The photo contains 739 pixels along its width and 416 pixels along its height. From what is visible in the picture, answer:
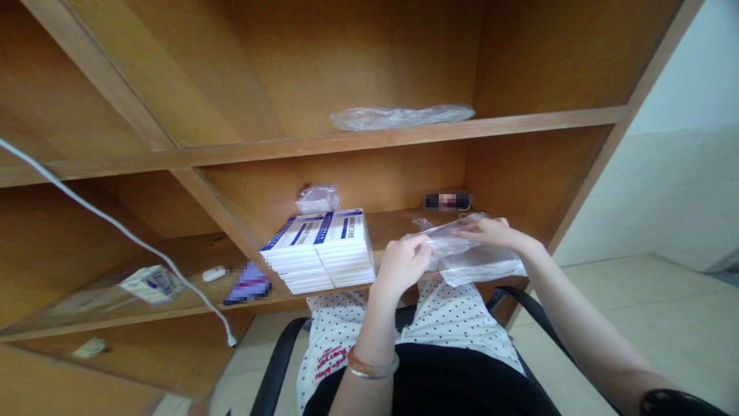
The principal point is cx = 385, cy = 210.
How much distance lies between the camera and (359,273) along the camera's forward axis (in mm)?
345

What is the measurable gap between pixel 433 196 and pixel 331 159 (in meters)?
0.372

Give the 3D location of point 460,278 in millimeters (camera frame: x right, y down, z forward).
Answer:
(146, 175, 364)

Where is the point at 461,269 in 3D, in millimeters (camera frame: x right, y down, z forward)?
(152, 154, 373)

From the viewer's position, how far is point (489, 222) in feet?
1.105

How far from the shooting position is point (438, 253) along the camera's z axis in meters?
0.295

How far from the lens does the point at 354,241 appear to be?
29.8 centimetres

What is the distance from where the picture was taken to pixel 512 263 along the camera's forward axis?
1.231 ft

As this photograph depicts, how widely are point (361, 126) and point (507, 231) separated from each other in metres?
0.327

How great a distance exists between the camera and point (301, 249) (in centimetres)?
29.4

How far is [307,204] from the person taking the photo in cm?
47.0

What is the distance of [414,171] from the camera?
607mm

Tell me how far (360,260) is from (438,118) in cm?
32.2

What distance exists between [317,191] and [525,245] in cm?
45.8

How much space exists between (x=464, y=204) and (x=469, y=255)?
0.295 metres

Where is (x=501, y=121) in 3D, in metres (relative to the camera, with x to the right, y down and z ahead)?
(0.135, -0.138, 0.219)

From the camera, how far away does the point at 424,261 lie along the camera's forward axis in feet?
0.843

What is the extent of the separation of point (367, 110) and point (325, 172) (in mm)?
326
